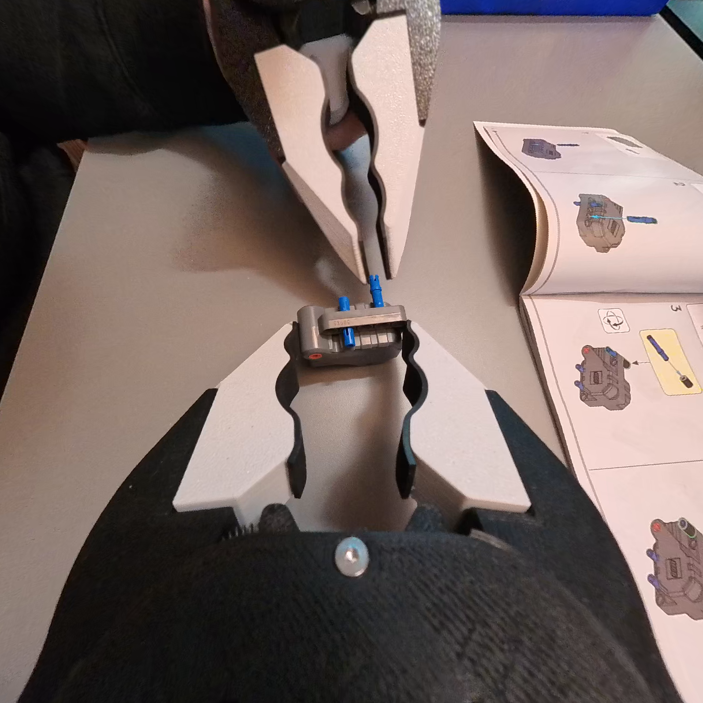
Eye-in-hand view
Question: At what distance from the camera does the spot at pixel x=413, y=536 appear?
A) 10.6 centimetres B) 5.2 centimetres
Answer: B) 5.2 centimetres

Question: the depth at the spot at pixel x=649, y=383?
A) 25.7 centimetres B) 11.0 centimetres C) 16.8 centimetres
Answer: C) 16.8 centimetres

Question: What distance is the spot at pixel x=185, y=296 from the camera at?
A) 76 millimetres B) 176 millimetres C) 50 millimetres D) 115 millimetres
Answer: B) 176 millimetres

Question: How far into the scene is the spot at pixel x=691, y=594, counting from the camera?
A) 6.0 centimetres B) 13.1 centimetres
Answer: B) 13.1 centimetres

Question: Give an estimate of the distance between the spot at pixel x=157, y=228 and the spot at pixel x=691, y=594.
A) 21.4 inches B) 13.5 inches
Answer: B) 13.5 inches

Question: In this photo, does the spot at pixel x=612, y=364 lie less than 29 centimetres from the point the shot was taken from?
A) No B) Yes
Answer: B) Yes

